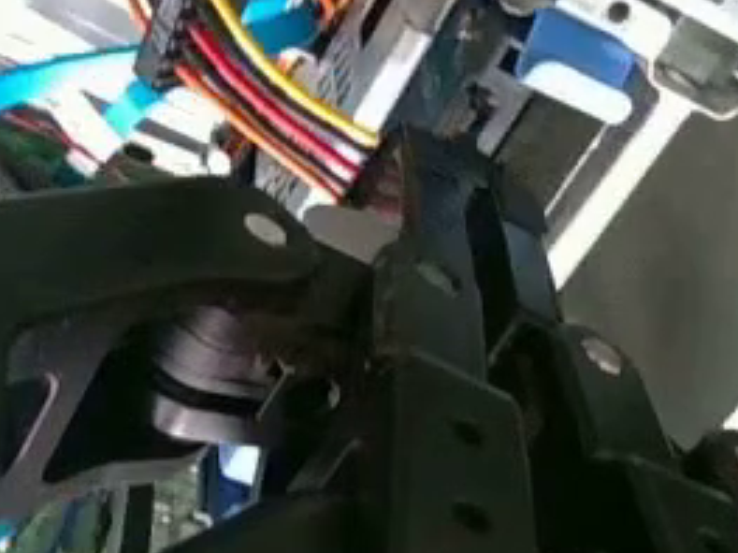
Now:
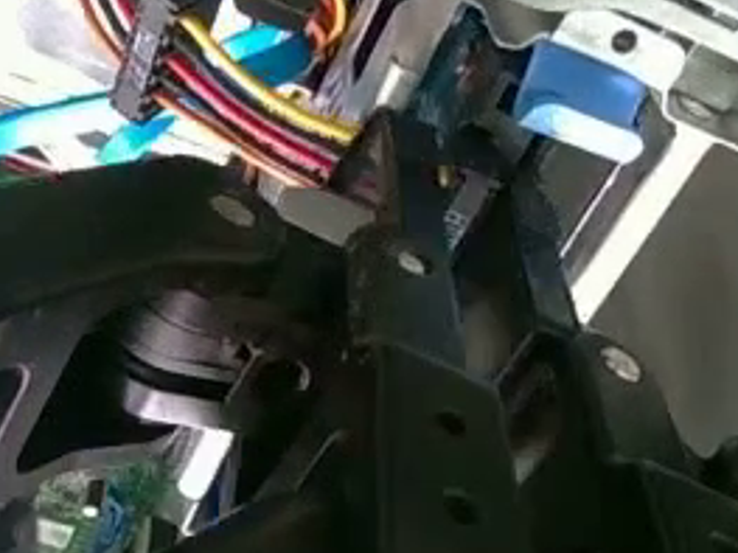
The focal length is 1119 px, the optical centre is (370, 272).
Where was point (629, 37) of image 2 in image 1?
[623, 8]
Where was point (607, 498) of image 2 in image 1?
on the gripper
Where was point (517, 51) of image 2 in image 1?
[521, 17]
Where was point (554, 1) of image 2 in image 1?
out of view
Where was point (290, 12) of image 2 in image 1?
out of view
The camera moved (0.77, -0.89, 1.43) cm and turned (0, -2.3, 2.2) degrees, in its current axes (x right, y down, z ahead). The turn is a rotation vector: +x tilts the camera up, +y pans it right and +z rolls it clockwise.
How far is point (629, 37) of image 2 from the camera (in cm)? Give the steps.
In image 1: (623, 8)
Lens distortion: small
With the camera's turn undone = (623, 8) rotated by (0, 2.3, -2.2) degrees = (660, -5)
Disparity in y = -5 - 37 = -42 px
Pixels from centre = -5 - 272 = -277 px
Depth = (focal length * move down - pixels from centre * move ahead) / disparity = (1119 * (-0.89) - (-277) * 1.43) / (-42) = (-995.91 - (-396.11)) / (-42) = -599.8 / (-42) = 14.3 cm
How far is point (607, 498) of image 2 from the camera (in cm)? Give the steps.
In image 1: it moves with the camera, so can't triangulate
Depth: about 10.3 cm
